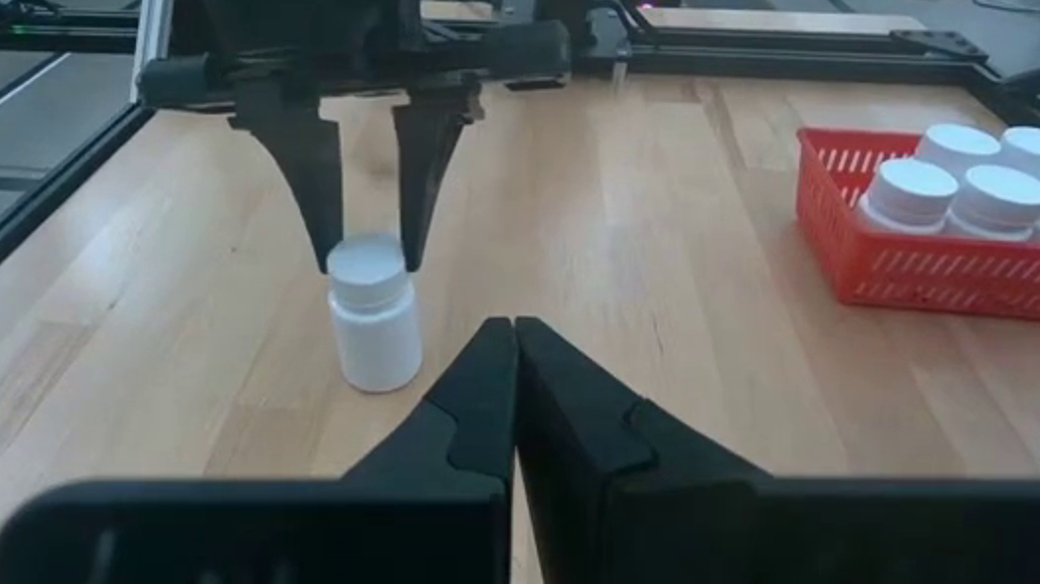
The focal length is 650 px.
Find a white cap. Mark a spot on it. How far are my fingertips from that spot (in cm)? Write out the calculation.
Where the fingertips would meet: pixel (518, 362), depth ≈ 10.9 cm
White cap: pixel (368, 259), depth ≈ 28.7 cm
Ahead = object depth − fingertip depth = 28.7 − 10.9 = 17.8 cm
Right of the fingertips ≈ -5.0 cm
Down from the fingertips ≈ -1.6 cm
Straight-line distance = √(ahead² + right² + down²) = √(17.8² + (-5.0)² + (-1.6)²) = 18.6 cm
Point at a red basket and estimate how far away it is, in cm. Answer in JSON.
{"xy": [946, 275], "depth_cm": 33.0}
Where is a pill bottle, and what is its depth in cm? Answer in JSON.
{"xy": [956, 146], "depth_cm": 34.8}
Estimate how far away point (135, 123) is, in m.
0.539
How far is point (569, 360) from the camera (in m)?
0.084
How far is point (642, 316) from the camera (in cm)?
35.6
